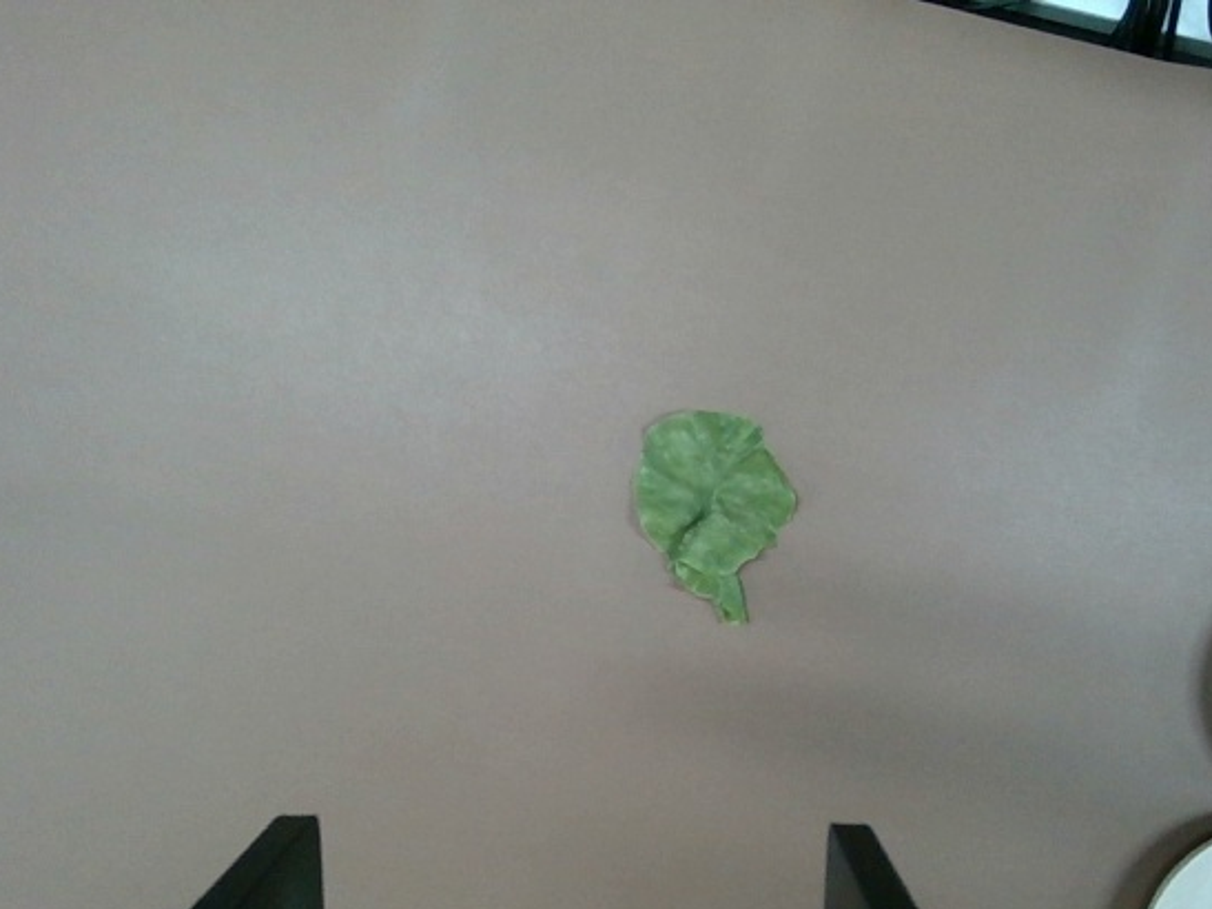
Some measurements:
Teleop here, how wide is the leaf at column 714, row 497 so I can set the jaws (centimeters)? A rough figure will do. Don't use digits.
eleven centimetres
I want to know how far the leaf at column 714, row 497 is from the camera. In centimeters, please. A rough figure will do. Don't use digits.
sixty centimetres
